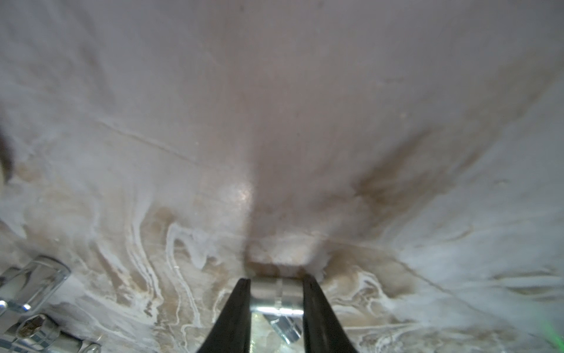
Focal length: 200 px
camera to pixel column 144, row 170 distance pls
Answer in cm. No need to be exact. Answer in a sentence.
The distance between the camera and pixel column 144, row 170 comes out to 7 centimeters.
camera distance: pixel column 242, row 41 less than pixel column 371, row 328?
yes
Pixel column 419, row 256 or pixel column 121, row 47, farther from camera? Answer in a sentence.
For pixel column 419, row 256 versus pixel column 121, row 47, the deeper object is pixel column 419, row 256.
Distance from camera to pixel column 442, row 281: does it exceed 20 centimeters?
no
